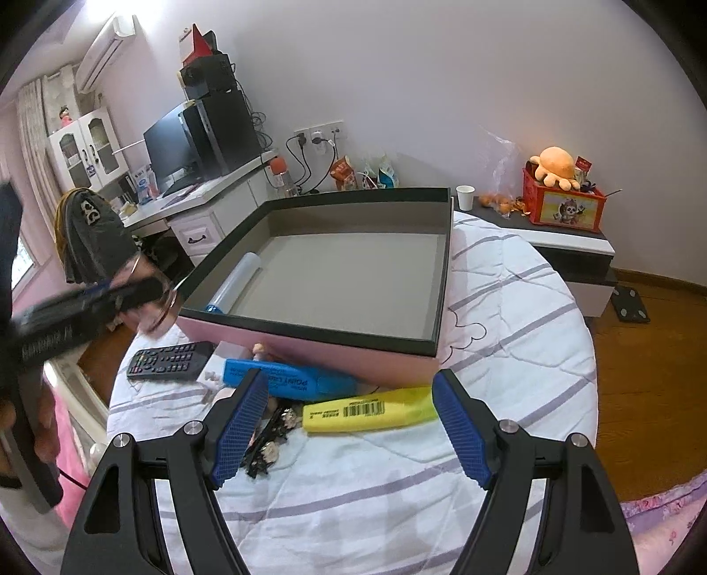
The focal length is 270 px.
As for the spot at column 448, row 101 and the spot at column 360, row 536, the farther away is the spot at column 448, row 101.
The range from the camera to the spot at column 564, row 240 is 0.727 metres.
Of the spot at column 482, row 361 and the spot at column 431, row 350, the one nearer the lens is the spot at column 431, row 350.
Looking through the camera, the spot at column 500, row 451 is about 0.063 metres away.
The depth of the spot at column 178, row 130 is 1.012 metres.
Taking depth into account, the spot at column 482, row 361 and the spot at column 564, row 240 are 0.893 metres apart.
